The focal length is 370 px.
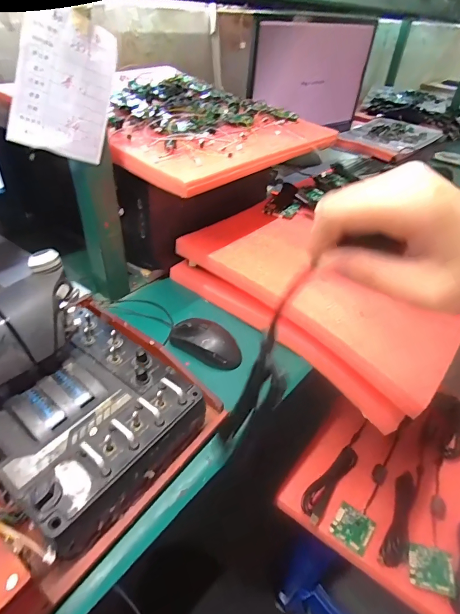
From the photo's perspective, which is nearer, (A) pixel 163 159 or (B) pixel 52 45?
(B) pixel 52 45

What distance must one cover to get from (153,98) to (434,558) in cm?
88.8

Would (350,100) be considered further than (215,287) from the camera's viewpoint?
Yes

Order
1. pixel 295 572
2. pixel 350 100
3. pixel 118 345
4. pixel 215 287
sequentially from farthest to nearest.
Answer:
pixel 350 100
pixel 295 572
pixel 215 287
pixel 118 345

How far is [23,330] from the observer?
1.205 feet

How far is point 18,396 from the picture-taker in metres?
0.37

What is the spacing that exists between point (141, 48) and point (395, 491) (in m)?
1.09

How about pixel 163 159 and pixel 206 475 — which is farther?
pixel 163 159

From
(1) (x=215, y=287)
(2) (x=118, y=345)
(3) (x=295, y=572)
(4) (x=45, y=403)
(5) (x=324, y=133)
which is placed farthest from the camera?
(3) (x=295, y=572)

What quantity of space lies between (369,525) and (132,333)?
0.47 meters

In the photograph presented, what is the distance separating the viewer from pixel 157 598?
0.60m

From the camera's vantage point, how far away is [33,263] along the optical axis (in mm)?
408

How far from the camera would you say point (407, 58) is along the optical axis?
2.06 meters

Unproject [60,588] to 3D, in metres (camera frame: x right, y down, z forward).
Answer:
(-0.139, 0.231, 0.304)

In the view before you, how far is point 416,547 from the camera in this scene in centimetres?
55.7

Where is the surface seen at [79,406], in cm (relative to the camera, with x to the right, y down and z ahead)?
(-15.3, 10.1, 37.7)

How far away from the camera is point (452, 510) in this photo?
0.59 m

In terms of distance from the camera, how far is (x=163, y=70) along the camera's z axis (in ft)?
2.62

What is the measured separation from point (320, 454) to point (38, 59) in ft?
2.29

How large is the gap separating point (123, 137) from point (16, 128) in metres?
0.16

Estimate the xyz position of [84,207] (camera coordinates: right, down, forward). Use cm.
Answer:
(-20.4, -13.9, 51.9)

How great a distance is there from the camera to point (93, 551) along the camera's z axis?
1.069 feet

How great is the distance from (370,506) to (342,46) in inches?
46.04
